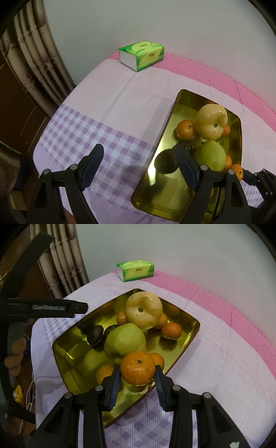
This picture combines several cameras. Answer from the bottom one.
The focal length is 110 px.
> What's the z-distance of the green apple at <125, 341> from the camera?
About 15.1 cm
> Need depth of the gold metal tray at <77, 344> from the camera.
About 22.0 cm
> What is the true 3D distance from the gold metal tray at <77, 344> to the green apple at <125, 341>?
About 13.9 cm
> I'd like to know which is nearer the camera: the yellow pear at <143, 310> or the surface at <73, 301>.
The surface at <73, 301>
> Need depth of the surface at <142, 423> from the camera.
About 13.2 cm
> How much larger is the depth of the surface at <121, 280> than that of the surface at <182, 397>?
About 32.5 cm
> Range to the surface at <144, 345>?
About 17.0 cm
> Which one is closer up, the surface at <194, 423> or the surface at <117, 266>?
The surface at <194, 423>
